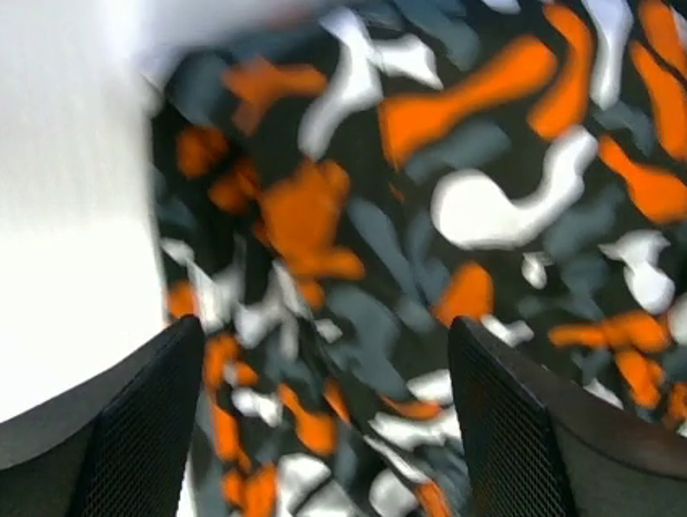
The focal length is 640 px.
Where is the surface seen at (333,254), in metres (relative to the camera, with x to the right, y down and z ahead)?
(-0.003, -0.001, 0.201)

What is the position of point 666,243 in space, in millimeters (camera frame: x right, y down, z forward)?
(123, -6, 242)

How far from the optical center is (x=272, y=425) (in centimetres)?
25.0

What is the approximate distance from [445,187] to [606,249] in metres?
0.073

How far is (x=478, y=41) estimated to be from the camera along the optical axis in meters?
0.192

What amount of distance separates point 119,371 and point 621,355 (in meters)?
0.225

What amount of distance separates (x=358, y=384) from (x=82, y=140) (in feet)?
0.400

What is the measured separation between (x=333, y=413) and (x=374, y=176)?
105 mm

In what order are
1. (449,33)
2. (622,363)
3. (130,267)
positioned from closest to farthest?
(449,33)
(130,267)
(622,363)

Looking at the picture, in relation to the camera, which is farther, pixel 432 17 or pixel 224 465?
pixel 224 465

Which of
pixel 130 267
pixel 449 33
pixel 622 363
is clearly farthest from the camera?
pixel 622 363

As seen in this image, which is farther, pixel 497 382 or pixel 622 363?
pixel 622 363

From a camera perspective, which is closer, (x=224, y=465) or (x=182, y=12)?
(x=182, y=12)

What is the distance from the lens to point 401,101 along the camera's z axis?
7.42 inches

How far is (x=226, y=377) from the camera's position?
9.43 inches

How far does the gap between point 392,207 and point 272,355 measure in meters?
0.079

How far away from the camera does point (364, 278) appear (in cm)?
20.5

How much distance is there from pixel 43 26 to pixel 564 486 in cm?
18.6

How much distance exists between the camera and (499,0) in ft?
0.652

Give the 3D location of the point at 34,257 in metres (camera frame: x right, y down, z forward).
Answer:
(-0.101, 0.000, 0.207)

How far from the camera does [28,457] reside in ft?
0.237

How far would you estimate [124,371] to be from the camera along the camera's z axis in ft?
0.364

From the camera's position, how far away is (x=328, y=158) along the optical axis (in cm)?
18.8
